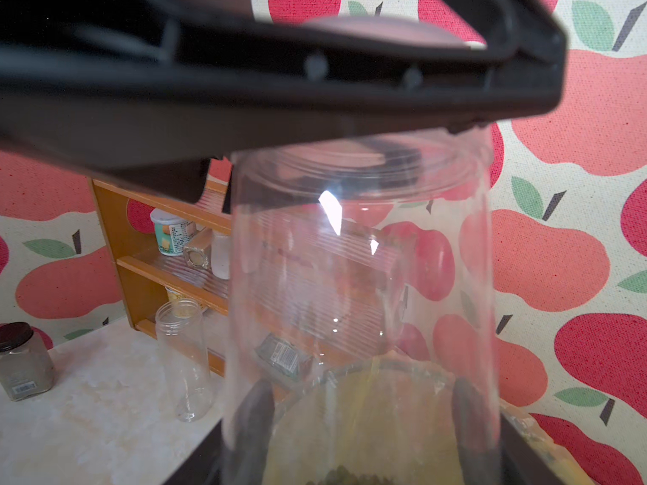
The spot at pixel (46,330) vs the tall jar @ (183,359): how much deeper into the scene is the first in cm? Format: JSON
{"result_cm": 18.6}
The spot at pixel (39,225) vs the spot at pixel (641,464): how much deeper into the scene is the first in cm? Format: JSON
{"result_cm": 17.9}
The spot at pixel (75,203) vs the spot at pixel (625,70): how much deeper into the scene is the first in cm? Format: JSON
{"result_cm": 28.8}
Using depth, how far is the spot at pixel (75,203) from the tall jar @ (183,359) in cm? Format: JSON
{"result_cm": 36.0}
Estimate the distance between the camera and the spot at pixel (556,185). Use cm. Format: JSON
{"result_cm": 36.3}
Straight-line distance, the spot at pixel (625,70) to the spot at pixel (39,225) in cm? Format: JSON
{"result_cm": 89.8}
